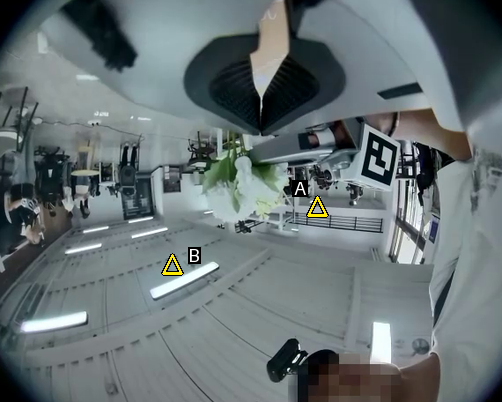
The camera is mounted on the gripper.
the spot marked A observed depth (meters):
7.43
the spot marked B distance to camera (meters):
2.91
